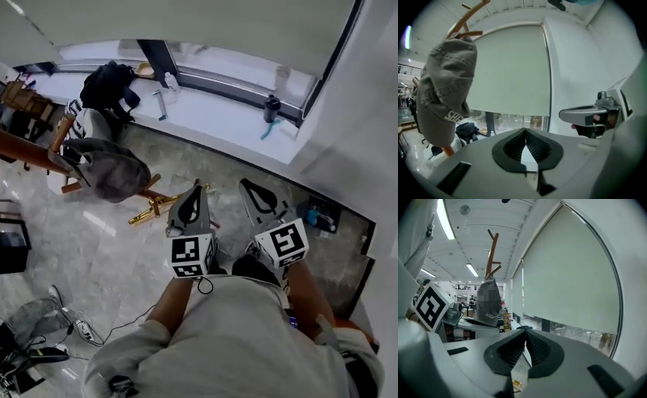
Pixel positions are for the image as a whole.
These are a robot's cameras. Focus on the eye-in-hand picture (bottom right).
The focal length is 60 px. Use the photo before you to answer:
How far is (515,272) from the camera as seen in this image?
9.325ft

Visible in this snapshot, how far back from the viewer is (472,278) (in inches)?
142.60

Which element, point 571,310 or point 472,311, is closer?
point 571,310

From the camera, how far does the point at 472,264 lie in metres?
2.419

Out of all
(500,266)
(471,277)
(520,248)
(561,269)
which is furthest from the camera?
(471,277)

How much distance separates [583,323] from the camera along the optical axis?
38.7cm

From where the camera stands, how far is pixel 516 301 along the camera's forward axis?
2.512 meters

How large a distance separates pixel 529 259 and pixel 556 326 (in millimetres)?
1552

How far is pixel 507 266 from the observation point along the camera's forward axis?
9.637ft

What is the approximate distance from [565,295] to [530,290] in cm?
82.8

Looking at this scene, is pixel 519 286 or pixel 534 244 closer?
pixel 534 244

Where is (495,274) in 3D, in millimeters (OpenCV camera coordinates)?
(-1632, -1489, 3717)

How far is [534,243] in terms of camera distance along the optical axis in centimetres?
116.2

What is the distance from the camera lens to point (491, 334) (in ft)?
0.448

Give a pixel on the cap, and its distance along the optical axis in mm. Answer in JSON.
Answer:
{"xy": [489, 302], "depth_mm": 265}

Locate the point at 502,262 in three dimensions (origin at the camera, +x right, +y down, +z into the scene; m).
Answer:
(-0.898, -1.576, 2.553)

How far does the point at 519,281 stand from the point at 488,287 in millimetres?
1978

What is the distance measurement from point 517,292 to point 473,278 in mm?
3514
